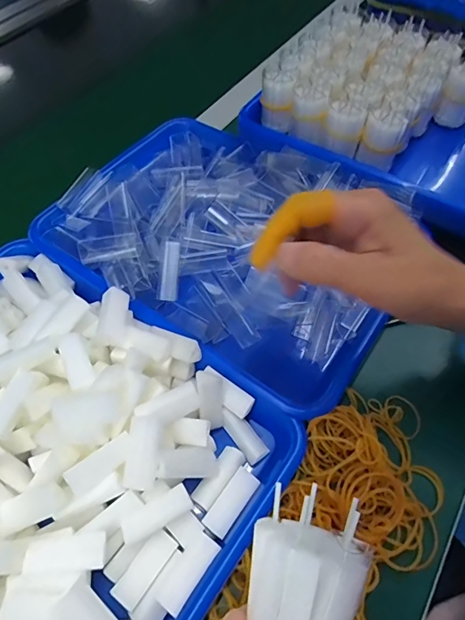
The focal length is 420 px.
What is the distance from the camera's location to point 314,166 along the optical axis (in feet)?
1.42

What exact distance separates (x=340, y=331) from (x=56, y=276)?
256mm

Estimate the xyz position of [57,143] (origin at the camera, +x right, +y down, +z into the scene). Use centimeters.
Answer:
(-68.9, -65.3, 164.1)

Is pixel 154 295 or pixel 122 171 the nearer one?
pixel 154 295

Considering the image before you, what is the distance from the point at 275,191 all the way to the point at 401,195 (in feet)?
0.41

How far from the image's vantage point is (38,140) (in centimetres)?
164.7

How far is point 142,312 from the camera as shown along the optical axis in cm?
35.7

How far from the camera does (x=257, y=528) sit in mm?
185

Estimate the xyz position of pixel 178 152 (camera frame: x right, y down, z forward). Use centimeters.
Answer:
(-6.2, -18.0, 47.8)

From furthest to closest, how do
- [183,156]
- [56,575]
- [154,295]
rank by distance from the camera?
[183,156] → [154,295] → [56,575]

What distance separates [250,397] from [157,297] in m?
0.12

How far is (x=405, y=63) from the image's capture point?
461 millimetres

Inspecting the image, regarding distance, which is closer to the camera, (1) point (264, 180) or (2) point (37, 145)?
(1) point (264, 180)

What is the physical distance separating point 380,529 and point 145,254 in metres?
0.29

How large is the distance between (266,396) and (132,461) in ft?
0.35

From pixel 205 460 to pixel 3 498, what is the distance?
0.14 meters

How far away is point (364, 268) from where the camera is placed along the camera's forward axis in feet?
0.71

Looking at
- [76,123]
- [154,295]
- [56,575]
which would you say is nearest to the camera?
[56,575]

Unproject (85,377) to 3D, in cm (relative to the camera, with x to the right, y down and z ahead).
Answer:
(-10.4, 4.8, 29.6)

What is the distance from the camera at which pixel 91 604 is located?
9.40 inches

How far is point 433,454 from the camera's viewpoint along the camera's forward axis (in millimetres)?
357

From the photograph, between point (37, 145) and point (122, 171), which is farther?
point (37, 145)

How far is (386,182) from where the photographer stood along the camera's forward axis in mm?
418
